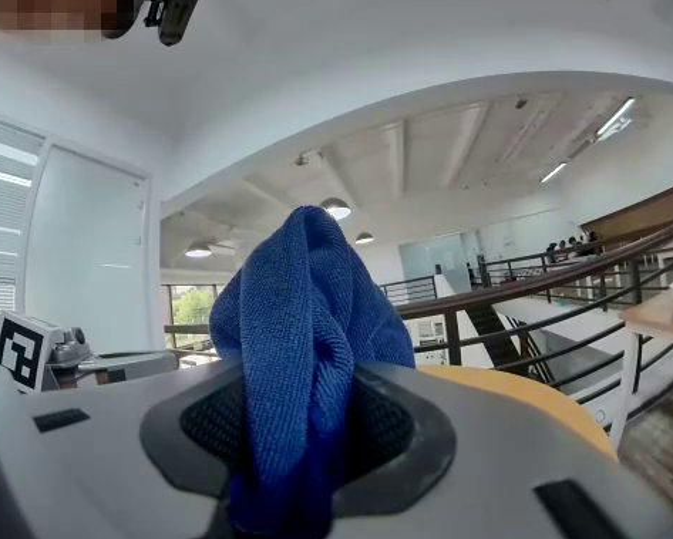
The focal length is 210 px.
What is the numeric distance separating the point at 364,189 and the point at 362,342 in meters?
4.743

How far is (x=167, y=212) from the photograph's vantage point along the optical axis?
169.9cm

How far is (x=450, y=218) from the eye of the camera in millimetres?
4757

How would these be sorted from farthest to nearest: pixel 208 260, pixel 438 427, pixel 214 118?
pixel 208 260 > pixel 214 118 > pixel 438 427

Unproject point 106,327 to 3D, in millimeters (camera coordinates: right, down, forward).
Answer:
(-1626, 477, 1012)

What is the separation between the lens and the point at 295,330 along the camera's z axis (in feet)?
0.291

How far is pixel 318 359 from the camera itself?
0.093 metres

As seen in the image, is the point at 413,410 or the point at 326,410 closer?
the point at 413,410

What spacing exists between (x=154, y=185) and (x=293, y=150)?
1373 mm

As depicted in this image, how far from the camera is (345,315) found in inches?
4.16

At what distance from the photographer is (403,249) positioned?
536.8cm

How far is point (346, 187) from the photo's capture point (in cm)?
427.3

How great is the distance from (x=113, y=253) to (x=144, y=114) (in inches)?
57.93

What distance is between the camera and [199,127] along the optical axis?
4.941ft

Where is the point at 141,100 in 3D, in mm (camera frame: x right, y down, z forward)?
(-1911, -1710, 1233)

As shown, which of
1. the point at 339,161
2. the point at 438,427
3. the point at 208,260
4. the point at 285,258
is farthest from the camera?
the point at 208,260

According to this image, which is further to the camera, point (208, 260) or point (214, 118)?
point (208, 260)

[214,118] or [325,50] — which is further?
[214,118]

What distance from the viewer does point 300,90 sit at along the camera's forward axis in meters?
1.216

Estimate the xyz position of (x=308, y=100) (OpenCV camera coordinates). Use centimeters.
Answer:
(-15.5, -114.1, 119.5)

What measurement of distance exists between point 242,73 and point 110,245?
6.301 ft

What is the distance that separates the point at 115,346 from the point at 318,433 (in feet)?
6.346

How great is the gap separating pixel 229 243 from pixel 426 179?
452.4cm
